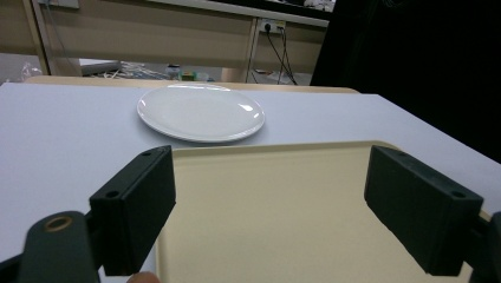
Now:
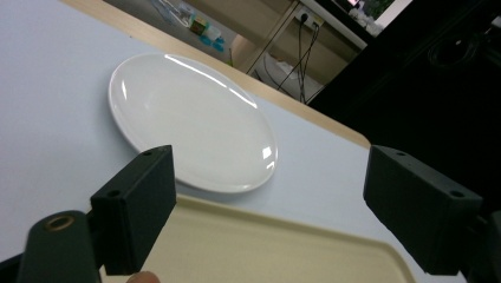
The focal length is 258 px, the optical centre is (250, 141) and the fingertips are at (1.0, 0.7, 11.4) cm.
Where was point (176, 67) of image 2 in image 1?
[177, 90]
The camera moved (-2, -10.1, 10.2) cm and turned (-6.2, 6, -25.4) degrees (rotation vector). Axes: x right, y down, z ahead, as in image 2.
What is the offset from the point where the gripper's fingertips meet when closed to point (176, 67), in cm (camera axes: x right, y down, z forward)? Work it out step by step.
In image 1: (177, 90)
Lens distortion: small
Corrected for the turn = (177, 90) rotated by (6.2, -6, 25.4) degrees = (182, 24)
Shift in y = 24 - 67 = -43 px
Pixels from centre = 24 - 141 = -117 px
Depth = (focal length * move down - pixels from centre * move ahead) / shift = (258 * (-10.1) - (-117) * 10.2) / (-43) = (-2605.8 - (-1193.4)) / (-43) = -1412.4 / (-43) = 32.8 cm
Right of the camera = (x - centre x) * depth / focal length = (176 - 250) * 32.8 / 258 = -9.4 cm
Down from the camera = (y - centre y) * depth / focal length = (67 - 141) * 32.8 / 258 = -9.4 cm
Offset = (right, down, depth) - fingertips = (-9.4, -9.4, 32.8) - (1.0, 0.7, 11.4) = (-10.4, -10.1, 21.4) cm
Between the fingers? no
